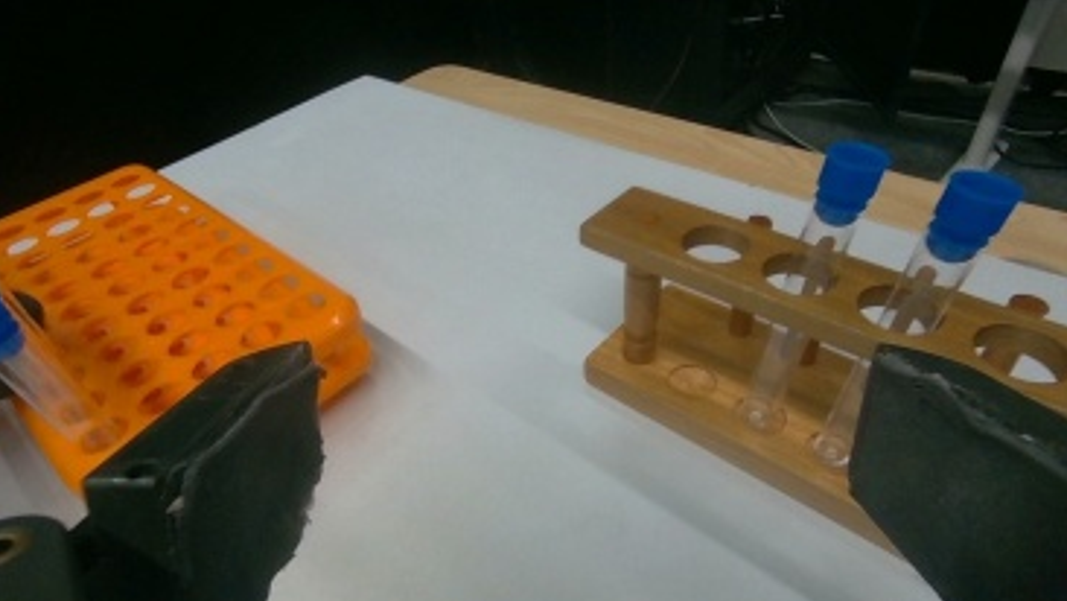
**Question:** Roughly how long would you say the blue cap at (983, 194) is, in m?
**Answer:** 0.023 m

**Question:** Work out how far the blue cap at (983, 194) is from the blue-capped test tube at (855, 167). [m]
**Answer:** 0.030 m

